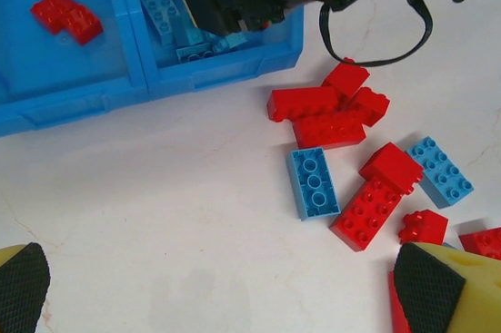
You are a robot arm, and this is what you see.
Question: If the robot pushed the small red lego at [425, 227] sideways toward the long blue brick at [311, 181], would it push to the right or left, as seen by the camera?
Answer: left

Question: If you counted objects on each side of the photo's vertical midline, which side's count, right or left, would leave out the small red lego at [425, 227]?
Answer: left

